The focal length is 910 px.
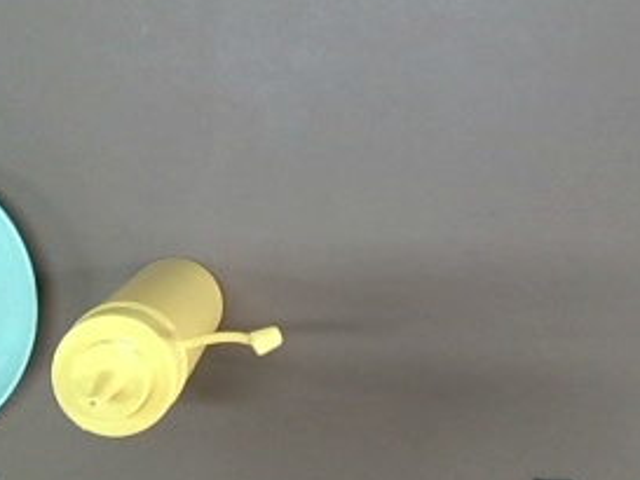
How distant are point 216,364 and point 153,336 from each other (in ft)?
0.57

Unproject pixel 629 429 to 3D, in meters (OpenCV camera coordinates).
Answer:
(0.205, 0.125, 0.607)

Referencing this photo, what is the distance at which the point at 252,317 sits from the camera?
23.83 inches

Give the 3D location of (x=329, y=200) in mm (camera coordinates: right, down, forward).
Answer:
(6, -27, 593)

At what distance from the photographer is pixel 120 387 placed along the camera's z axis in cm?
43.9

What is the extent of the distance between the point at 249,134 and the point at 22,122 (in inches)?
5.90

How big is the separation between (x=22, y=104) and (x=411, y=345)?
0.30 m

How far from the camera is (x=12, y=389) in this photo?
0.62 metres

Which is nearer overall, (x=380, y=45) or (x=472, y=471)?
(x=380, y=45)

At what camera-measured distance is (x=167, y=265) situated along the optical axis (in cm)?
57.5

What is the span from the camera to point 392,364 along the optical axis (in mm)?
606

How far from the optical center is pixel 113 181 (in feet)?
1.96

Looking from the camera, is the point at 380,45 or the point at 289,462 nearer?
the point at 380,45

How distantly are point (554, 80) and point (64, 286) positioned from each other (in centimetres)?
34.8

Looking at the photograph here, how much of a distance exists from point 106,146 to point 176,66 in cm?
7.0

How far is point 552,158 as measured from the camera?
584mm

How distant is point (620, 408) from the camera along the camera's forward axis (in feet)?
1.99

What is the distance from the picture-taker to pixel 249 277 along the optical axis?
602 mm

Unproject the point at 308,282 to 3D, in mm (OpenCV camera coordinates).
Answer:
(-8, 27, 601)

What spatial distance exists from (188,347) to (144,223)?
0.515 feet
